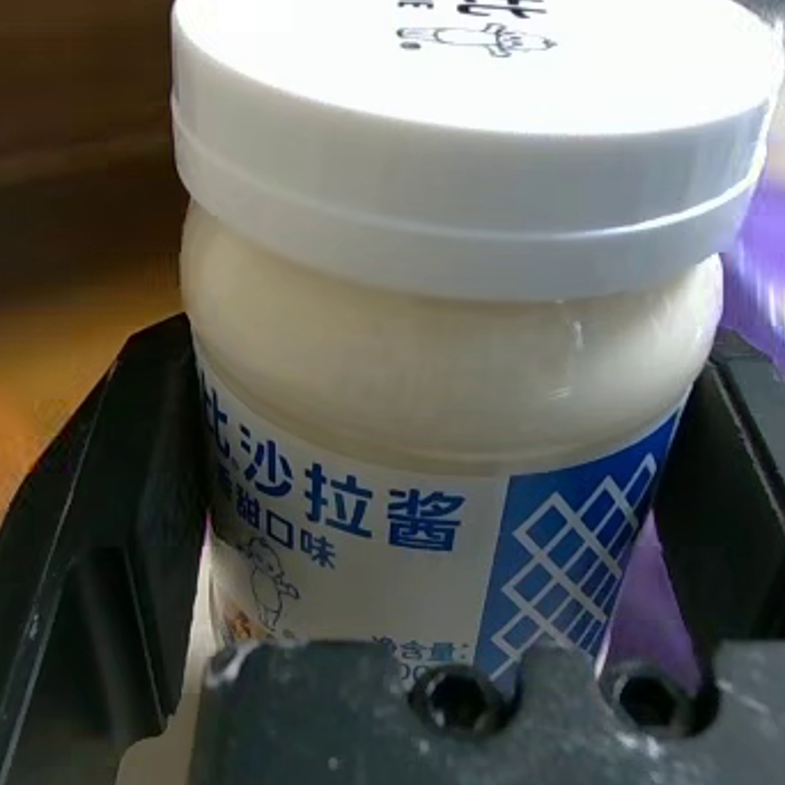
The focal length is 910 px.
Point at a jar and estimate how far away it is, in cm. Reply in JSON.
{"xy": [469, 267], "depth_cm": 6.1}
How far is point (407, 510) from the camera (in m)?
0.074
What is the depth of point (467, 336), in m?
0.065
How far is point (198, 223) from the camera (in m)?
0.076
